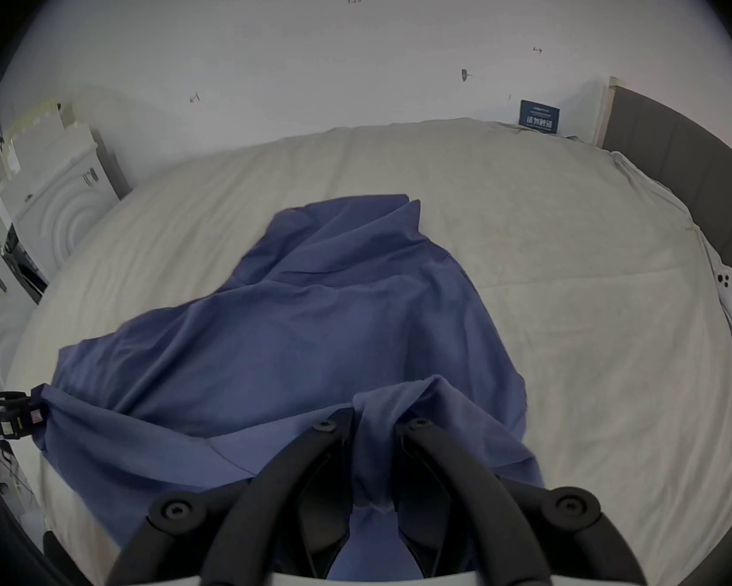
Prompt: Can you estimate how far the spot at pixel (x=547, y=222) is from the spot at pixel (x=313, y=188)?
[A] 0.173 metres
[B] 0.351 metres
[C] 0.085 metres
Response: [B] 0.351 metres

Prompt: Can you estimate how far the spot at pixel (x=233, y=347) is from the spot at pixel (x=273, y=166)?
[A] 0.451 metres
[B] 1.723 metres
[C] 0.881 metres
[D] 0.231 metres
Response: [A] 0.451 metres

Prompt: Can you estimate how far the spot at pixel (x=161, y=357) is from the spot at pixel (x=461, y=338)?
[A] 0.413 metres
[B] 0.265 metres
[C] 0.170 metres
Response: [B] 0.265 metres

Prompt: From the camera, how far is the spot at pixel (x=313, y=188)?
[A] 0.378 metres
[B] 0.202 metres
Response: [A] 0.378 metres

